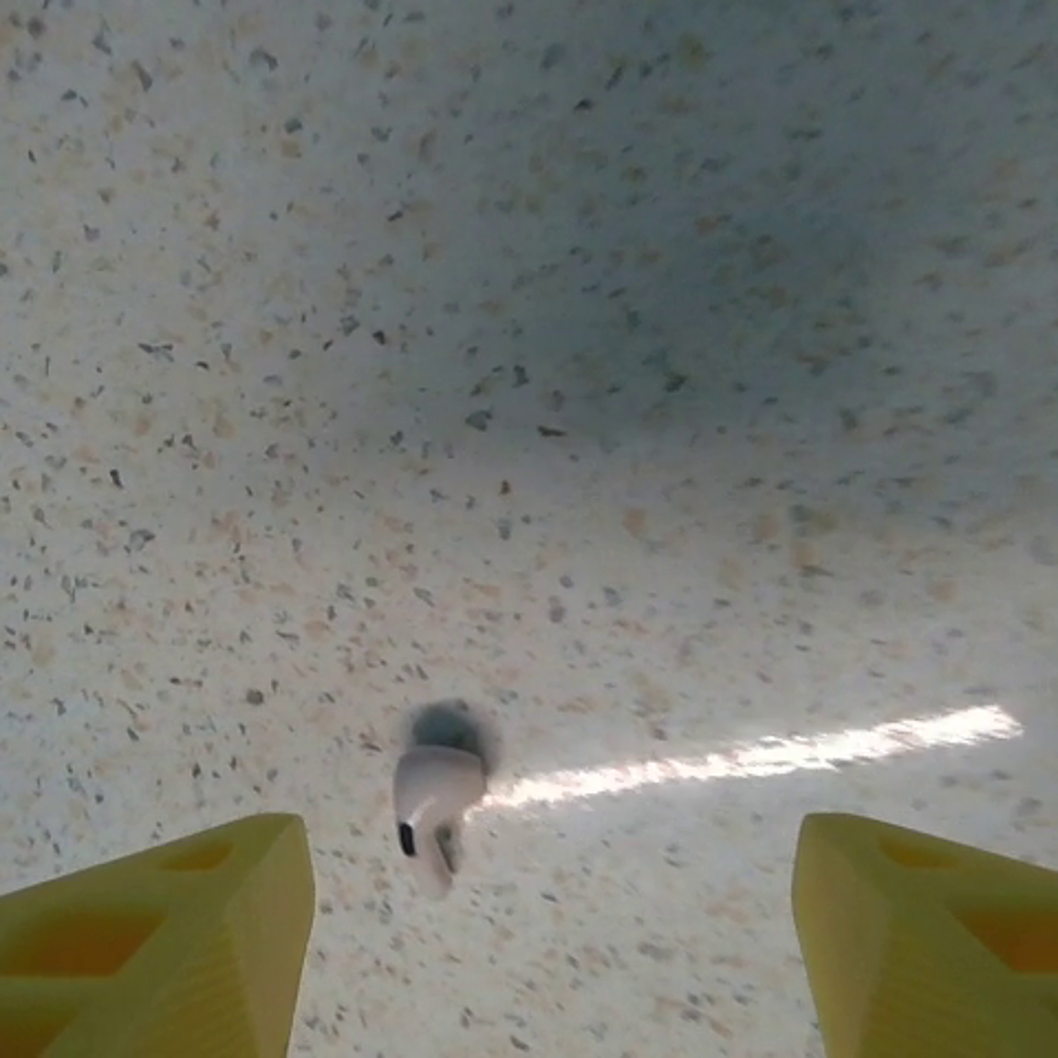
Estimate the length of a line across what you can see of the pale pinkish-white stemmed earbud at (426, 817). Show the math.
True size ≈ 2.1 cm
Opposite edges: (410, 862), (452, 748)
Size in the image = sqrt((452 - 410)^2 + (862 - 748)^2) = 121 px
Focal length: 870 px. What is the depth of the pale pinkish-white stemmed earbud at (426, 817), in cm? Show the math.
Distance from the camera = focal length * true size / size in the image = 870 * 2.1 / 121 = 15.1 cm
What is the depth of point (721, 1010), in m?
0.157
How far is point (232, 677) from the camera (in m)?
0.164
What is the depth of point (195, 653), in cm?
16.5
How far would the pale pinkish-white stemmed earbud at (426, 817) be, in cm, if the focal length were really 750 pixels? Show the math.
Distance from the camera = focal length * true size / size in the image = 750 * 2.1 / 121 = 13.0 cm
